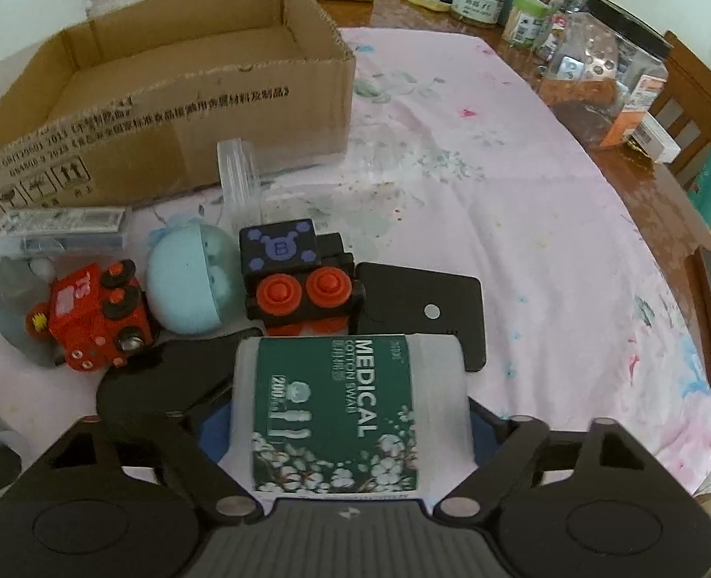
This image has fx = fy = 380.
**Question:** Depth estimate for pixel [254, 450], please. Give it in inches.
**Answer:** Somewhere near 4.1 in.

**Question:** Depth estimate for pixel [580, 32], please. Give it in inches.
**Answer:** Somewhere near 10.1 in.

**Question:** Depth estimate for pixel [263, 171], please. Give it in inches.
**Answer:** Somewhere near 8.6 in.

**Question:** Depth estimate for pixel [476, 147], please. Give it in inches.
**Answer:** Somewhere near 10.5 in.

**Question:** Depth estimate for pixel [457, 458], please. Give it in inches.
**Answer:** Somewhere near 4.2 in.

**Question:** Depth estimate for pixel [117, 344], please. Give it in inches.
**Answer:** Somewhere near 5.5 in.

